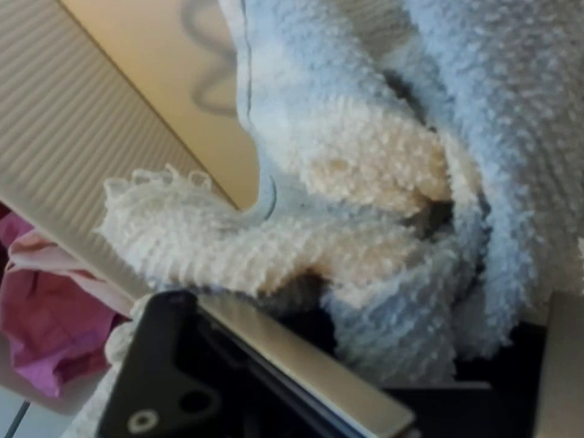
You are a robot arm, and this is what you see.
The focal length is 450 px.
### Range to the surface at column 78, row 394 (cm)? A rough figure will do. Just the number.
50

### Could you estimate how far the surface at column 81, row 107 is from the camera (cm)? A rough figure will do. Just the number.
28

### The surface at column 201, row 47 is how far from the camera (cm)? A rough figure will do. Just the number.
32

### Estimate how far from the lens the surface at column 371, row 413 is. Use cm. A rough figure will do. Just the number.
7

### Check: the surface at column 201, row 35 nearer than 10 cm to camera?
no

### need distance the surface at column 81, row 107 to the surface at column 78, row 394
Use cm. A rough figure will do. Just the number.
36

